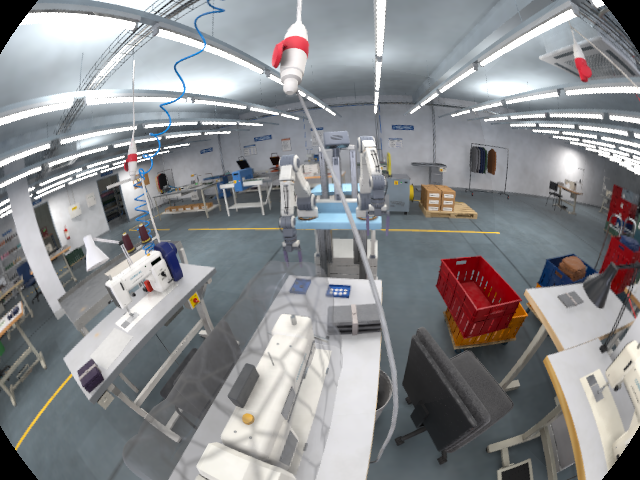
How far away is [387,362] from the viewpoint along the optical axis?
146.3 centimetres

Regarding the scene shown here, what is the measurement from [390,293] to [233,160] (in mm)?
7587

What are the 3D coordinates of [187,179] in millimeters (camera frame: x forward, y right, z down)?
(8424, -5862, -2676)

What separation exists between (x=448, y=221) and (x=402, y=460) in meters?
4.077

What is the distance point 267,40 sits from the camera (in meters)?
1.942

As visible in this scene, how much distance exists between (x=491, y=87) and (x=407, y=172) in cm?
375.6

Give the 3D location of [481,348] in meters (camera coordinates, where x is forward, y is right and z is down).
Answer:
(1.356, 1.340, 0.900)

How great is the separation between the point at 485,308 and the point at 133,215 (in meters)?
10.775

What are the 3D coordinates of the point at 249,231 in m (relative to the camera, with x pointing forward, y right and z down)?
(4.253, -1.391, -0.168)

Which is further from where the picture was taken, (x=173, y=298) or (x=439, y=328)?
(x=439, y=328)

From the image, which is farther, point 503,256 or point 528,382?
point 503,256

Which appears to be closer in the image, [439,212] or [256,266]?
[256,266]

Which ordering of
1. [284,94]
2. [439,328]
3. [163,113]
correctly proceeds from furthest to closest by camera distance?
[284,94] → [163,113] → [439,328]

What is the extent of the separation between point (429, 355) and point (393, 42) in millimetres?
3498

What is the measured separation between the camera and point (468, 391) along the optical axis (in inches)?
16.68

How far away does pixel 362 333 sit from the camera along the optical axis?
2.852 ft

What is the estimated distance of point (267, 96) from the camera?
4945 mm

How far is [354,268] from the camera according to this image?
1.783 metres

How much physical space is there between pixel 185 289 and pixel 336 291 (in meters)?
0.937

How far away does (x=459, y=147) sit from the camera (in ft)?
18.589

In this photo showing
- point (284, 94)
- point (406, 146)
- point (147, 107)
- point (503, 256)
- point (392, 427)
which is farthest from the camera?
point (406, 146)

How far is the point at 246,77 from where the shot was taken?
10.504 ft

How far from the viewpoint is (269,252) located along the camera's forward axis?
3.341m
